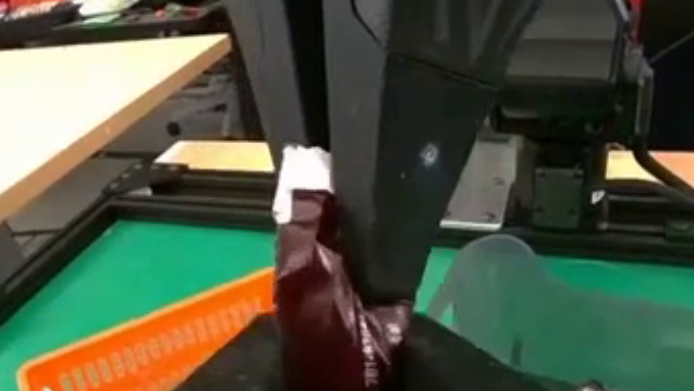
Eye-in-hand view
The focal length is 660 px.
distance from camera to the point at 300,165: 10.3 cm
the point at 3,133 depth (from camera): 75.9 cm
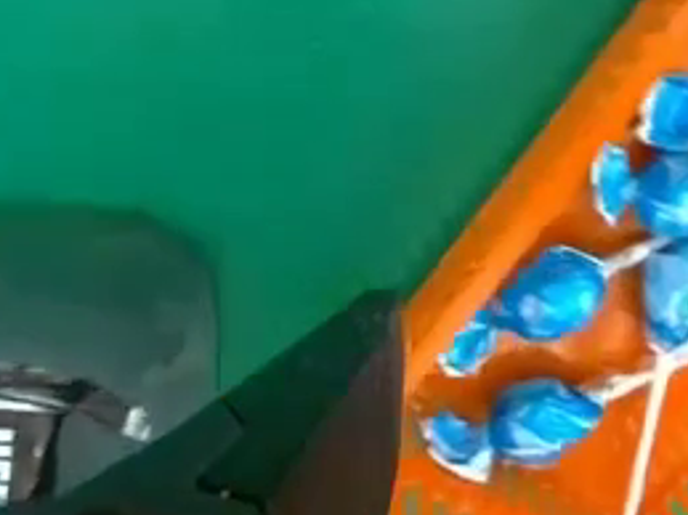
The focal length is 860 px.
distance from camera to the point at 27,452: 20.7 cm
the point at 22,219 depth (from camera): 20.1 cm
